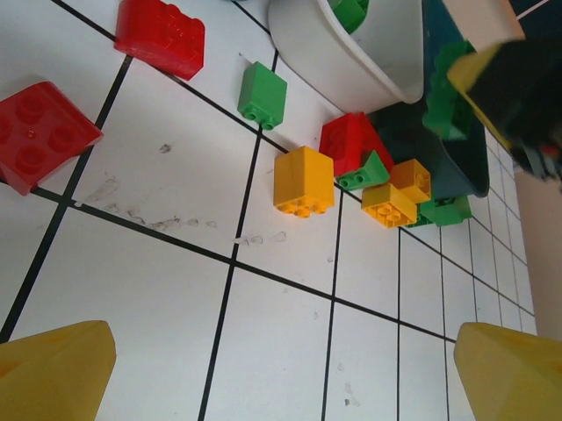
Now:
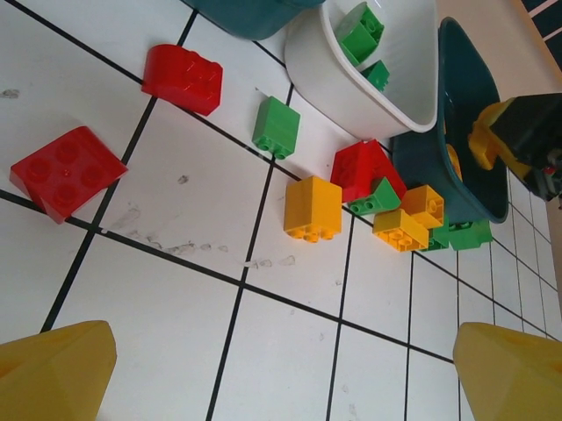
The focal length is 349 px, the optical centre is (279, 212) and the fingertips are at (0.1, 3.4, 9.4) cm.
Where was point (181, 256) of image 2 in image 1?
[166, 232]
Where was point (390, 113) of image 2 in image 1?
[380, 82]
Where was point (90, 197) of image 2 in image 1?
[60, 164]
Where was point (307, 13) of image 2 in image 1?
out of view
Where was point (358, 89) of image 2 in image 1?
[348, 54]
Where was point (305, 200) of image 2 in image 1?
[296, 172]
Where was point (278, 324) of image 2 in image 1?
[272, 303]
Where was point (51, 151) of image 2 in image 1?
[10, 107]
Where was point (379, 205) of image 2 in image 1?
[369, 179]
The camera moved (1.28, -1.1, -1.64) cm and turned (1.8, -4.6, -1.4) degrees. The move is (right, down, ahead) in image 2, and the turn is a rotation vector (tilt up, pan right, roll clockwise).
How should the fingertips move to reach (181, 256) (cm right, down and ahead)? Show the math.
In image 1: (166, 232)
Lens distortion: small
Without the rotation = (166, 232) rotated by (-1.8, 4.6, 1.4) degrees = (195, 240)
Shift in y = 240 - 256 = -16 px
Pixels from centre = 240 - 212 = 28 px
Depth = (focal length · move down - pixels from centre · move ahead) / shift = (349 · (-1.1) - 28 · (-1.64)) / (-16) = (-383.9 - (-45.92)) / (-16) = -337.98 / (-16) = 21.1 cm
Right of the camera = (x - centre x) · depth / focal length = (181 - 279) · 21.1 / 349 = -5.9 cm
Down from the camera = (y - centre y) · depth / focal length = (256 - 212) · 21.1 / 349 = 2.7 cm
Offset = (right, down, depth) - fingertips = (-5.9, 2.7, 21.1) - (0.1, 3.4, 9.4) = (-6.0, -0.7, 11.7) cm
Between the fingers? no
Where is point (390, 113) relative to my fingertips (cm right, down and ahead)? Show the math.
In image 1: (380, 82)
Lens distortion: small
Without the rotation = (380, 82) rotated by (-1.8, 4.6, 1.4) degrees = (413, 94)
Shift in x = 413 - 390 = 23 px
Pixels from centre = 413 - 279 = 134 px
Depth = (focal length · move right - pixels from centre · move ahead) / shift = (349 · 1.28 - 134 · (-1.64)) / 23 = (446.72 - (-219.76)) / 23 = 666.48 / 23 = 29.0 cm
Right of the camera = (x - centre x) · depth / focal length = (390 - 279) · 29.0 / 349 = 9.2 cm
Down from the camera = (y - centre y) · depth / focal length = (113 - 212) · 29.0 / 349 = -8.2 cm
Offset = (right, down, depth) - fingertips = (9.2, -8.2, 29.0) - (0.1, 3.4, 9.4) = (9.1, -11.6, 19.6) cm
Between the fingers? no
